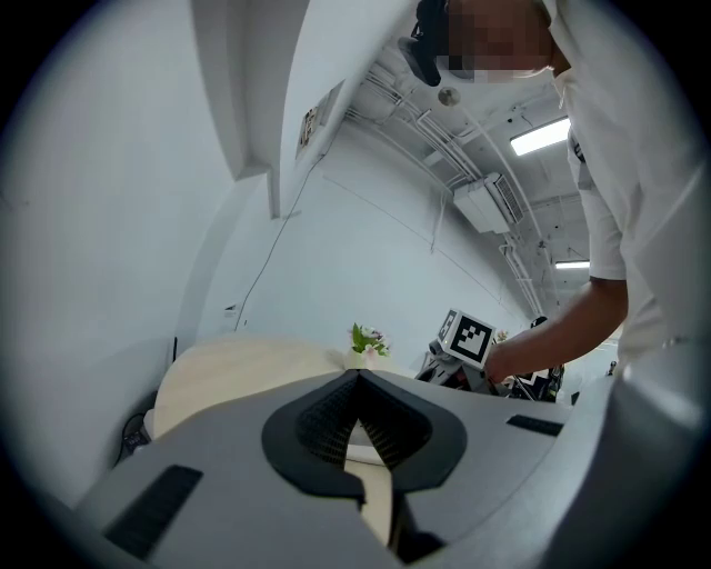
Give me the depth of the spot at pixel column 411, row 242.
6.7 feet.
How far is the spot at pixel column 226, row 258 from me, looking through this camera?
2.2 feet.
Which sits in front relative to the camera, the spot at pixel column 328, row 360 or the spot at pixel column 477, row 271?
The spot at pixel column 328, row 360.
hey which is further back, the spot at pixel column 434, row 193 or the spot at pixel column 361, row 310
The spot at pixel column 434, row 193.
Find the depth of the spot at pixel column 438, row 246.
7.3 feet.
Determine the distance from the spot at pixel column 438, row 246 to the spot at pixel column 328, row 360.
7.4 feet.
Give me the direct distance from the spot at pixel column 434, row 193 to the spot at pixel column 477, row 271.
5.2 feet.
